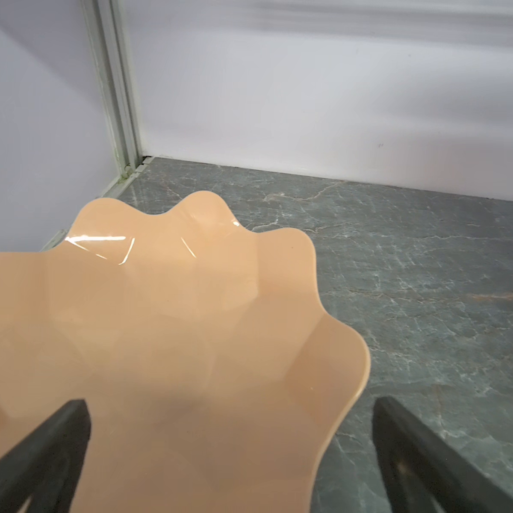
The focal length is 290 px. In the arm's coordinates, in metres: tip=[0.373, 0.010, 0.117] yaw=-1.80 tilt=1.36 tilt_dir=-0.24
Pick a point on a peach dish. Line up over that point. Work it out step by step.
Peach dish: at (164, 311)
Where the gripper would land: (218, 504)
Error right in the image ≈ -0.047 m
Error up in the image ≈ 0.121 m
Image right, in the arm's axes = (cos(yaw), sin(yaw)) = (cos(-1.80), sin(-1.80)) = (-0.227, -0.974)
Image up, in the arm's axes = (-sin(yaw), cos(yaw)) = (0.974, -0.227)
Move = error right × image right + error up × image up = -0.047 × (-0.227, -0.974) + 0.121 × (0.974, -0.227) = (0.129, 0.018) m
Goal = tip + move = (0.373, 0.010) + (0.129, 0.018) = (0.502, 0.028) m
Distance to move = √(0.129² + 0.018²) = 0.130 m
Already lined up (within 0.02 m)? 0.130 ≥ 0.02, so no
